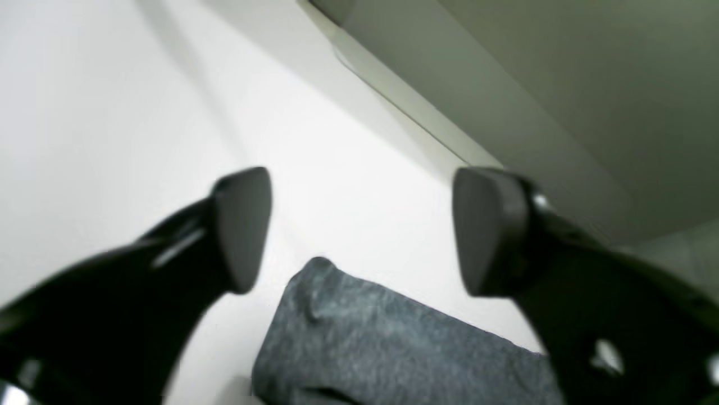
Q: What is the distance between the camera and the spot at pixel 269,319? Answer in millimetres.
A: 226 mm
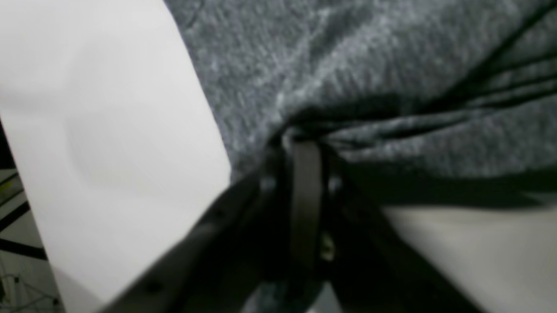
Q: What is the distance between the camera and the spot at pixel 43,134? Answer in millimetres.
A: 293 mm
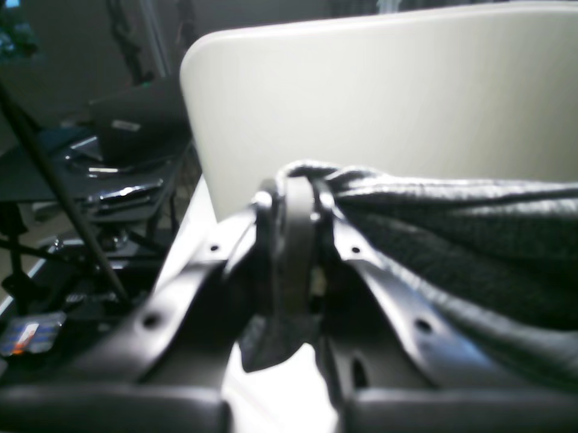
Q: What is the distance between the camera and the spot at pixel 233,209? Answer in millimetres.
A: 524 mm
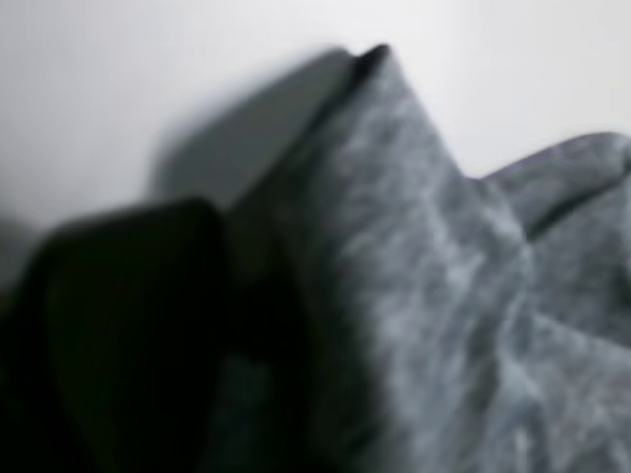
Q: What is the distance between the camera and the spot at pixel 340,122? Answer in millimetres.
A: 150 mm
